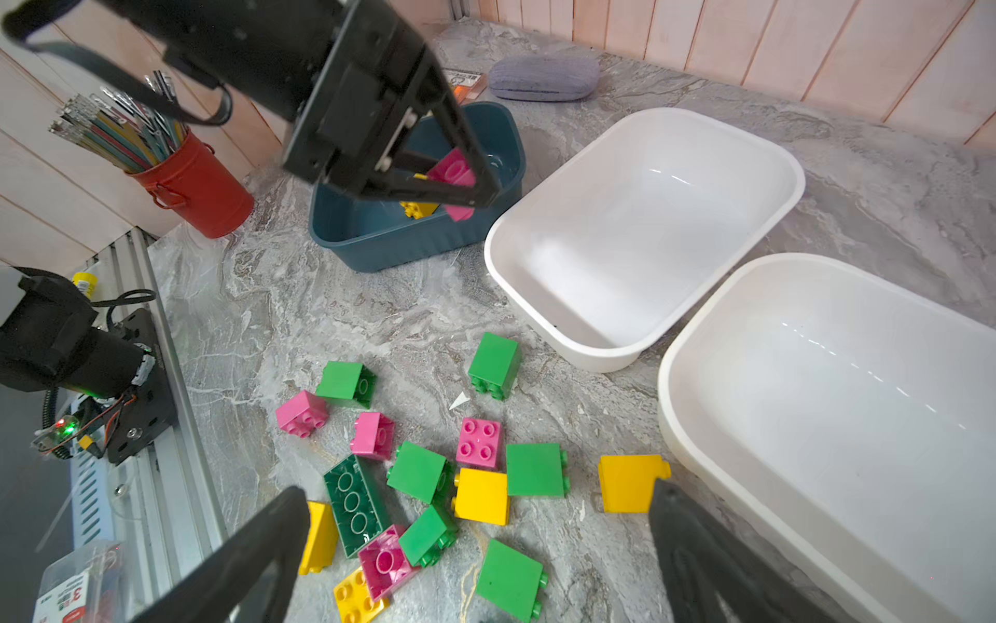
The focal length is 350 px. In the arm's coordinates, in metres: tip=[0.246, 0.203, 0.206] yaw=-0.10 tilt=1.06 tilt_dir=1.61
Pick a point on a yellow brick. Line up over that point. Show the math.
Yellow brick: pixel (323, 533)
Going straight down, the gripper lands at: (532, 528)
Offset right in the picture ≈ -0.156 m
Offset up in the picture ≈ -0.001 m
Picture right, in the arm's axes = (cos(yaw), sin(yaw)) = (cos(-0.10), sin(-0.10)) = (0.995, -0.100)
Picture up, in the arm's axes = (-sin(yaw), cos(yaw)) = (0.100, 0.995)
Move = offset right × picture right + offset up × picture up = -0.156 × (0.995, -0.100) + (-0.001) × (0.100, 0.995) = (-0.155, 0.015) m
New position = tip + move = (0.246, 0.203) + (-0.155, 0.015) = (0.091, 0.218) m
Distance to move = √((-0.155)² + 0.015²) = 0.156 m
Lined up before moving (within 0.02 m)? 0.156 ≥ 0.02, so no
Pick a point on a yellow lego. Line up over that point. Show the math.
Yellow lego: pixel (627, 474)
Going straight down, the gripper lands at: (532, 528)
Offset right in the picture ≈ 0.069 m
Offset up in the picture ≈ 0.027 m
Picture right, in the arm's axes = (cos(yaw), sin(yaw)) = (cos(-0.10), sin(-0.10)) = (0.995, -0.100)
Picture up, in the arm's axes = (-sin(yaw), cos(yaw)) = (0.100, 0.995)
Move = offset right × picture right + offset up × picture up = 0.069 × (0.995, -0.100) + 0.027 × (0.100, 0.995) = (0.071, 0.020) m
New position = tip + move = (0.246, 0.203) + (0.071, 0.020) = (0.317, 0.223) m
Distance to move = √(0.071² + 0.020²) = 0.074 m
Lined up before moving (within 0.02 m)? 0.074 ≥ 0.02, so no
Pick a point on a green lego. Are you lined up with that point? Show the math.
Green lego: pixel (496, 362)
Going straight down, the gripper lands at: (532, 528)
Offset right in the picture ≈ -0.016 m
Offset up in the picture ≈ 0.111 m
Picture right, in the arm's axes = (cos(yaw), sin(yaw)) = (cos(-0.10), sin(-0.10)) = (0.995, -0.100)
Picture up, in the arm's axes = (-sin(yaw), cos(yaw)) = (0.100, 0.995)
Move = offset right × picture right + offset up × picture up = -0.016 × (0.995, -0.100) + 0.111 × (0.100, 0.995) = (-0.005, 0.112) m
New position = tip + move = (0.246, 0.203) + (-0.005, 0.112) = (0.241, 0.315) m
Distance to move = √((-0.005)² + 0.112²) = 0.112 m
Lined up (within 0.02 m)? 0.112 ≥ 0.02, so no
